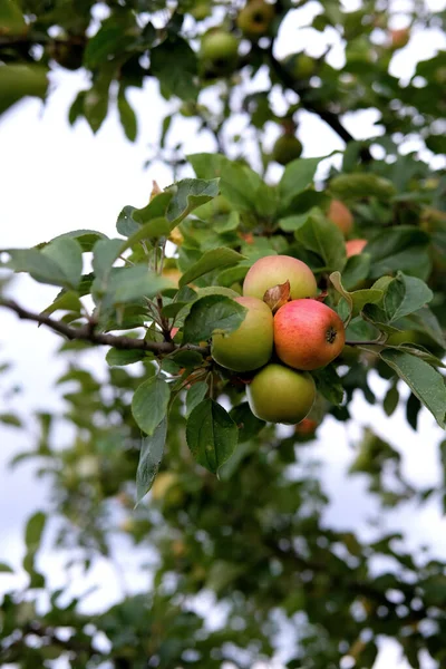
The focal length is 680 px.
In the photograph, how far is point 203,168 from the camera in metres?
1.28

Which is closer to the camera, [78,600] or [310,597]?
[78,600]

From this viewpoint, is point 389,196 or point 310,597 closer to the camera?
point 389,196

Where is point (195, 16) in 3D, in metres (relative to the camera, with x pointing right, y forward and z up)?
(-0.08, 2.04, 0.96)

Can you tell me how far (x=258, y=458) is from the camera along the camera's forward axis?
8.23 feet

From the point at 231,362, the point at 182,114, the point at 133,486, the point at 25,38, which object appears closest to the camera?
the point at 231,362

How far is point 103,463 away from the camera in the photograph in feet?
10.3

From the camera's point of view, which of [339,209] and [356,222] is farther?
[356,222]

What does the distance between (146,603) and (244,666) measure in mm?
779

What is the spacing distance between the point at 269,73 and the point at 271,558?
1715 mm

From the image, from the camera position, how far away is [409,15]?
9.60ft

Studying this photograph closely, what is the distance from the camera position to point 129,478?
302 cm

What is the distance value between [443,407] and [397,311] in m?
0.13

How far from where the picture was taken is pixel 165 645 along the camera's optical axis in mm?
1901

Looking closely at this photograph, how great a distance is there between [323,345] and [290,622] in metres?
3.21

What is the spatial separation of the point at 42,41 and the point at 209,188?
125 centimetres

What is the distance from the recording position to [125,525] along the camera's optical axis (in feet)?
11.7

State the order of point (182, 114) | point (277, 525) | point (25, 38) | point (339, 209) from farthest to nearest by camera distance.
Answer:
point (277, 525) → point (182, 114) → point (25, 38) → point (339, 209)

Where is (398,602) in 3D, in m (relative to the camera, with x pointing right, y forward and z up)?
(0.54, 2.09, -0.82)

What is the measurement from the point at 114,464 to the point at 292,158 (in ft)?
5.59

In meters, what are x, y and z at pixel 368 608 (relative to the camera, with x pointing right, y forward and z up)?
(0.46, 2.16, -0.87)

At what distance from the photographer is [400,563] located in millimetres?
2143

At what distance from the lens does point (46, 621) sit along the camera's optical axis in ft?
5.94
